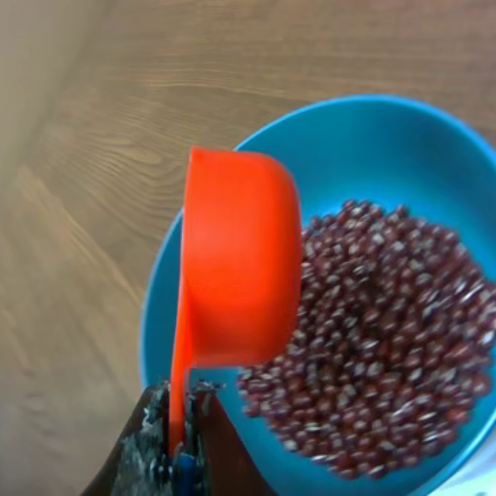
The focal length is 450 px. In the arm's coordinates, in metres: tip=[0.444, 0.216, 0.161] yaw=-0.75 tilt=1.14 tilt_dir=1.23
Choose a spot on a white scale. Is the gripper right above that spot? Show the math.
White scale: at (495, 473)
Where the gripper would land: (396, 460)
Offset right in the image ≈ 0.027 m
Offset up in the image ≈ -0.005 m
Image right, in the arm's axes = (cos(yaw), sin(yaw)) = (cos(-0.75), sin(-0.75)) = (0.732, -0.682)
Image up, in the arm's axes = (-sin(yaw), cos(yaw)) = (0.682, 0.732)
Move = offset right · image right + offset up · image up = 0.027 · (0.732, -0.682) + (-0.005) · (0.682, 0.732) = (0.016, -0.022) m
New position = tip + move = (0.444, 0.216) + (0.016, -0.022) = (0.460, 0.194) m
Distance to move = √(0.016² + (-0.022)²) = 0.027 m
Lined up (within 0.02 m)? 0.027 ≥ 0.02, so no
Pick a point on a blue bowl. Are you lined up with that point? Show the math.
Blue bowl: at (379, 149)
Where the gripper would land: (396, 460)
Offset right in the image ≈ 0.031 m, ignoring height (the point only appears left of the landing spot because of the viewpoint)
Offset up in the image ≈ 0.121 m
Image right, in the arm's axes = (cos(yaw), sin(yaw)) = (cos(-0.75), sin(-0.75)) = (0.732, -0.682)
Image up, in the arm's axes = (-sin(yaw), cos(yaw)) = (0.682, 0.732)
Move = offset right · image right + offset up · image up = 0.031 · (0.732, -0.682) + 0.121 · (0.682, 0.732) = (0.105, 0.067) m
New position = tip + move = (0.444, 0.216) + (0.105, 0.067) = (0.549, 0.283) m
Distance to move = √(0.105² + 0.067²) = 0.125 m
Lined up (within 0.02 m)? 0.125 ≥ 0.02, so no
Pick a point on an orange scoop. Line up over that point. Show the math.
Orange scoop: at (241, 225)
Where the gripper would land: (396, 460)
Offset right in the image ≈ 0.018 m, ignoring height (the point only appears left of the landing spot because of the viewpoint)
Offset up in the image ≈ 0.038 m
Image right, in the arm's axes = (cos(yaw), sin(yaw)) = (cos(-0.75), sin(-0.75)) = (0.732, -0.682)
Image up, in the arm's axes = (-sin(yaw), cos(yaw)) = (0.682, 0.732)
Move = offset right · image right + offset up · image up = 0.018 · (0.732, -0.682) + 0.038 · (0.682, 0.732) = (0.039, 0.016) m
New position = tip + move = (0.444, 0.216) + (0.039, 0.016) = (0.483, 0.232) m
Distance to move = √(0.039² + 0.016²) = 0.042 m
Lined up to begin with (within 0.02 m)? 0.042 ≥ 0.02, so no
